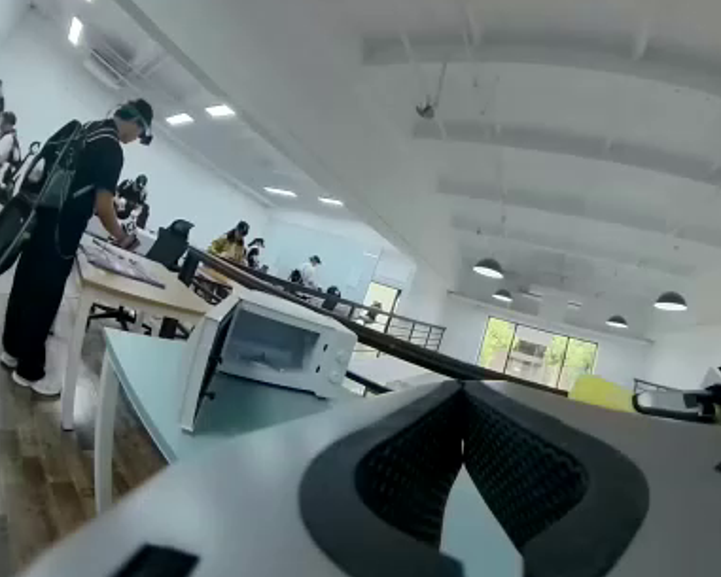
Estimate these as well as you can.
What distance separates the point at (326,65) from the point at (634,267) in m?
Close to 6.03 metres.
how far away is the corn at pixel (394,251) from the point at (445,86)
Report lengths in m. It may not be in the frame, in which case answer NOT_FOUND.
NOT_FOUND
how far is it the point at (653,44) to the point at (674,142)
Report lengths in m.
My estimate is 1.40 metres.
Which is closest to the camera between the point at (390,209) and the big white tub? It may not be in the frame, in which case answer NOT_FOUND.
NOT_FOUND
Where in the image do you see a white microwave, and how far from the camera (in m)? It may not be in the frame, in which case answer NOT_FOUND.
(269,345), 1.09 metres
